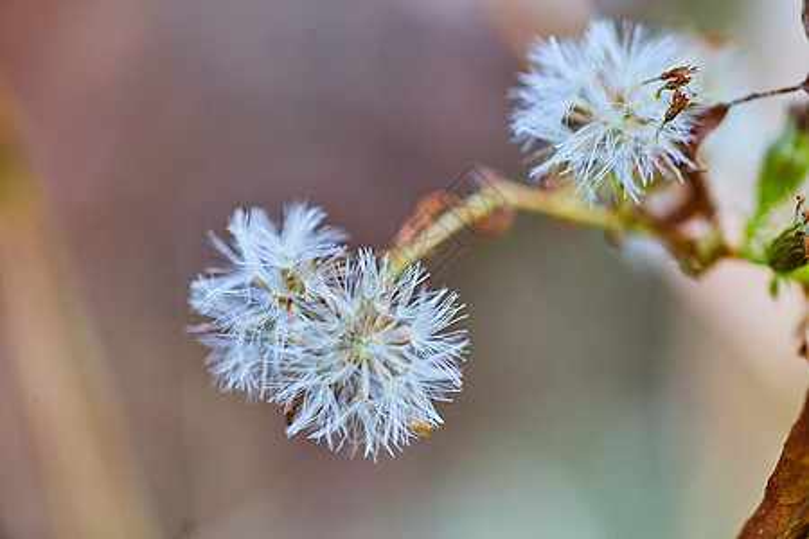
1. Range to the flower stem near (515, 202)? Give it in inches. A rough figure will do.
~3 inches.
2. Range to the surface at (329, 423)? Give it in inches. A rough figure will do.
~3 inches.
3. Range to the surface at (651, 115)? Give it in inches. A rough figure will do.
~3 inches.
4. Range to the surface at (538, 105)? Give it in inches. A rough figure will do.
~3 inches.
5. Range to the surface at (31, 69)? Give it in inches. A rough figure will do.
~4 inches.
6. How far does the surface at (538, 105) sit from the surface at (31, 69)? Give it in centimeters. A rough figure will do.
~6 centimeters.
